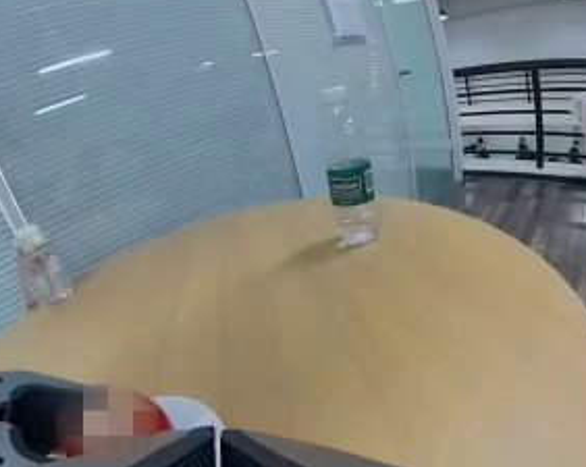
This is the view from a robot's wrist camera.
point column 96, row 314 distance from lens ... 48 cm
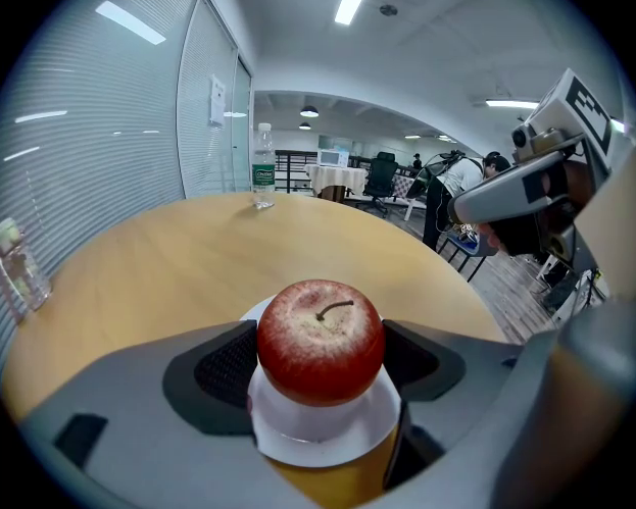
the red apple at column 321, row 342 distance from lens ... 8 cm
